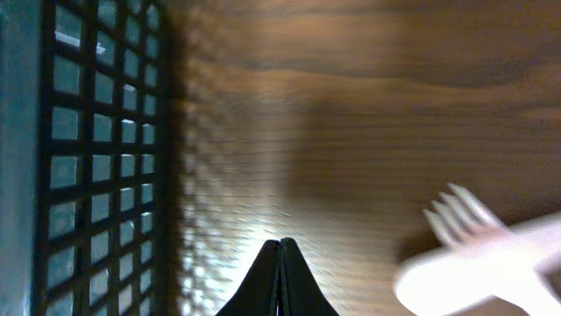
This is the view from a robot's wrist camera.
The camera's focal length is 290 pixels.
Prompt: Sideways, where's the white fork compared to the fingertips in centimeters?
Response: right 9.5

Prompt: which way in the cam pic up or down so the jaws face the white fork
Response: down

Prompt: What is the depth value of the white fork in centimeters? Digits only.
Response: 12.6

